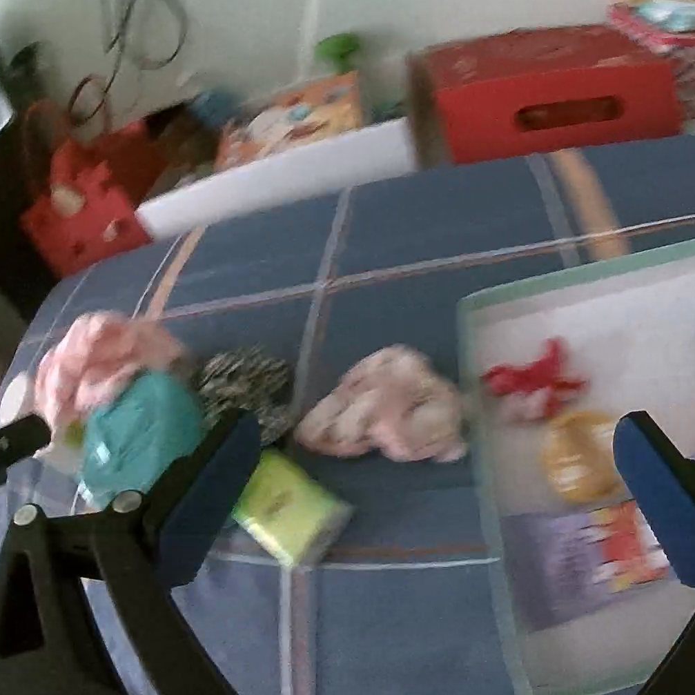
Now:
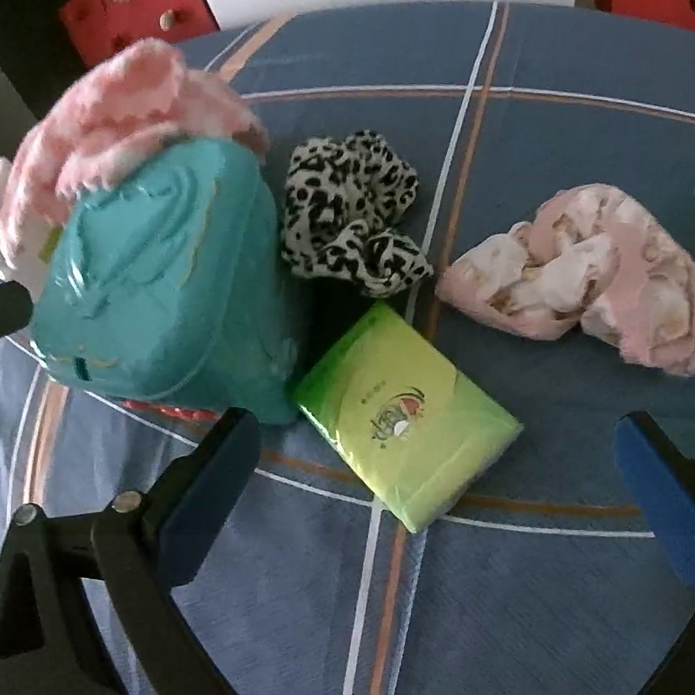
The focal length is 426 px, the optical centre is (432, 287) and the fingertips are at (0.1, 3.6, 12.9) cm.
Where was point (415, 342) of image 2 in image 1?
[287, 466]
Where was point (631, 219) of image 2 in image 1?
[404, 368]
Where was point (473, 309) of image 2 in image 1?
[310, 445]
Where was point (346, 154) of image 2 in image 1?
[235, 364]
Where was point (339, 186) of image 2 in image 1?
[233, 385]
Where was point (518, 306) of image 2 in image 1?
[337, 439]
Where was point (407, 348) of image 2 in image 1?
[282, 469]
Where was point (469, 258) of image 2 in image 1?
[312, 413]
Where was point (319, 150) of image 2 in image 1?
[218, 365]
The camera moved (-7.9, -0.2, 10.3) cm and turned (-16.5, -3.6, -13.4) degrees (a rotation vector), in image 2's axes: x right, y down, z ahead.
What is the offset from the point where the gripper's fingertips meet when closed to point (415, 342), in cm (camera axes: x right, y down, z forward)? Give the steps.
Same point in image 1: (287, 466)
Lens distortion: too large to triangulate
Depth by eye ~ 13.6 cm
Right of the camera = (x - centre x) * depth / focal length = (415 - 432) * 13.6 / 426 = -0.5 cm
Down from the camera = (y - centre y) * depth / focal length = (342 - 287) * 13.6 / 426 = 1.8 cm
From the fingertips = (right, down, depth) - fingertips = (-0.5, 1.8, 13.6) - (0.1, 3.6, 12.9) = (-0.6, -1.8, 0.7) cm
Between the fingers? maybe
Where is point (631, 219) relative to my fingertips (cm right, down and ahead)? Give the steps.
Same point in image 1: (404, 368)
Lens distortion: too large to triangulate
Depth by eye ~ 14.9 cm
Right of the camera ~ 7.6 cm
Down from the camera ~ -2.6 cm
From the fingertips = (right, down, depth) - fingertips = (7.6, -2.6, 14.9) - (0.1, 3.6, 12.9) = (7.5, -6.2, 2.0) cm
Between the fingers? no
